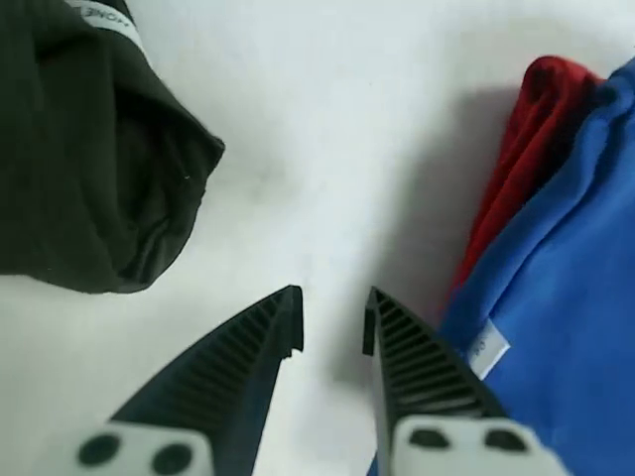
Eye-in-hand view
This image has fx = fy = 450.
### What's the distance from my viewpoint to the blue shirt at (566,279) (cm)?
13.3

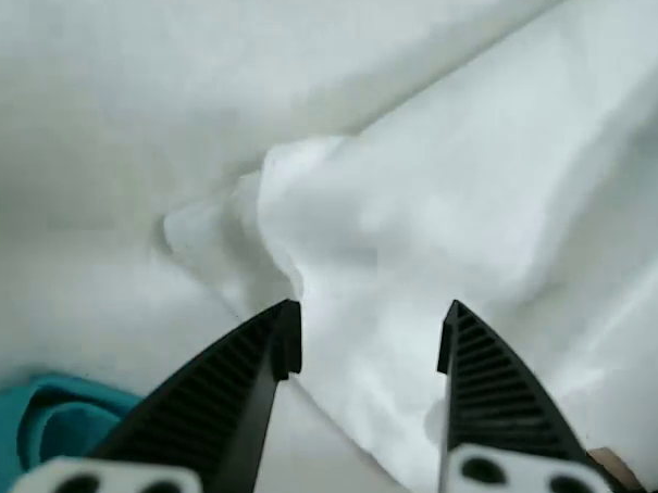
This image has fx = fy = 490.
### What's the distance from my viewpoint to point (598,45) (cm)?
12.2

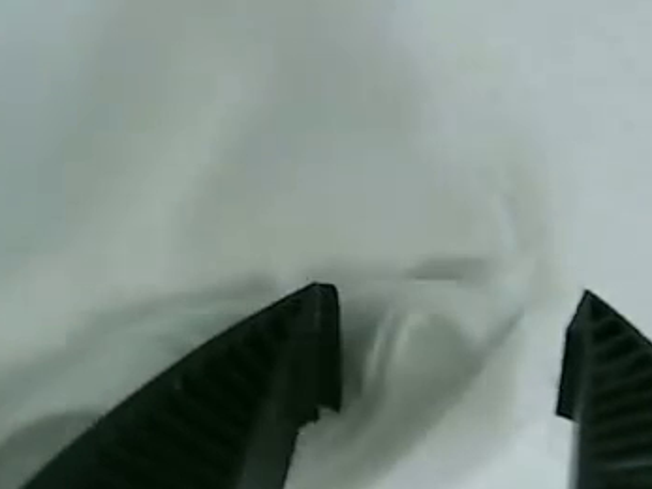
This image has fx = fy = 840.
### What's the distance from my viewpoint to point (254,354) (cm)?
11.6

